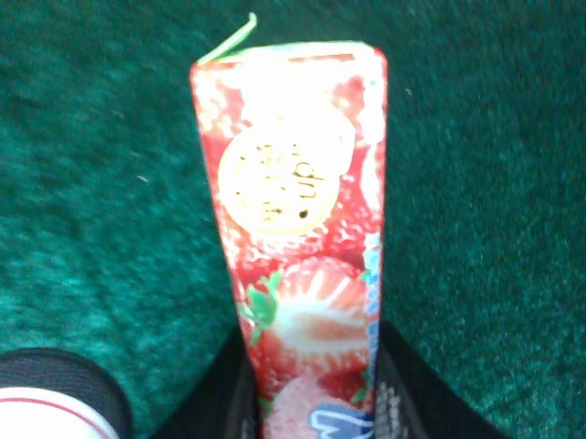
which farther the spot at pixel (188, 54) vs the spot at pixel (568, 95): spot at pixel (568, 95)
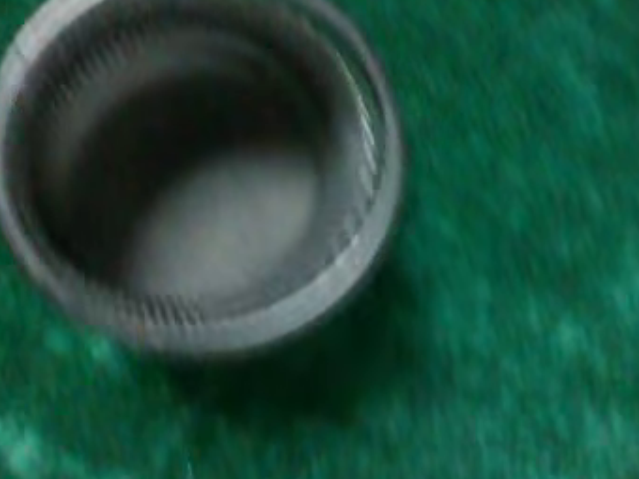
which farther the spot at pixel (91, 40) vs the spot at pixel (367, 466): spot at pixel (367, 466)
